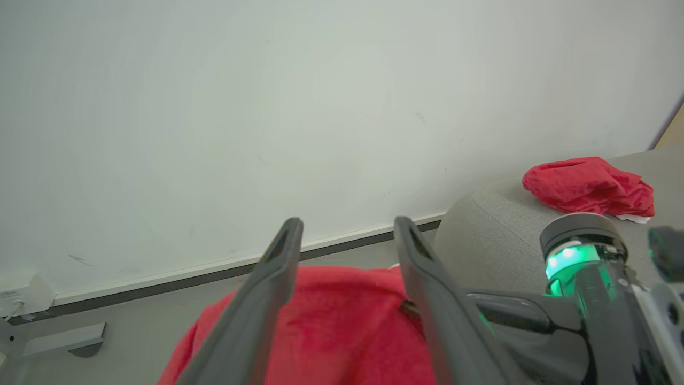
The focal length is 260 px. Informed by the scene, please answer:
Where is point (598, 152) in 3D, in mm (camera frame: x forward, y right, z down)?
(1075, 1094, -220)

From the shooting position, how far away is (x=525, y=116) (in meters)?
0.834

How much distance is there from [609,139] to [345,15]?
4.164ft

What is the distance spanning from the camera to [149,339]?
2.084 feet

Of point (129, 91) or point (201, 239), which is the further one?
point (201, 239)

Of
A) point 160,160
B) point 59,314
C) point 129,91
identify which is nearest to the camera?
point 129,91

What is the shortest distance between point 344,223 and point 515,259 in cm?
47.8

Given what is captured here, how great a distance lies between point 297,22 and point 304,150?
0.270 m

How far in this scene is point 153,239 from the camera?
0.650 metres

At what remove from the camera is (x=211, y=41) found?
1.572 feet

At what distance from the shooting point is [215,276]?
0.776 m

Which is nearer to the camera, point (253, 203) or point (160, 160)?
point (160, 160)

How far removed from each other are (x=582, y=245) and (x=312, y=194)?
0.633 metres

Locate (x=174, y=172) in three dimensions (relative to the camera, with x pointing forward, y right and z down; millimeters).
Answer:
(582, -381, -71)

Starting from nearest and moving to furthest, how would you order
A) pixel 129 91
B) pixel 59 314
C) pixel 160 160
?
pixel 129 91
pixel 160 160
pixel 59 314

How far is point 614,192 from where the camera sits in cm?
43.8

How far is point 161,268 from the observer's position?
0.703 meters

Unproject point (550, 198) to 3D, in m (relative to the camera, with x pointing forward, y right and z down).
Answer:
(0.485, 0.393, -0.011)

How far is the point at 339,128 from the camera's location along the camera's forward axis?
25.77 inches

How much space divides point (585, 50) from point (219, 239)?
1.228 meters

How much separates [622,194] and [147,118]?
0.893m

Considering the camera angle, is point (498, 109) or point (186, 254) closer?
point (186, 254)

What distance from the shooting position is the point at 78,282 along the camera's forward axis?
25.26 inches
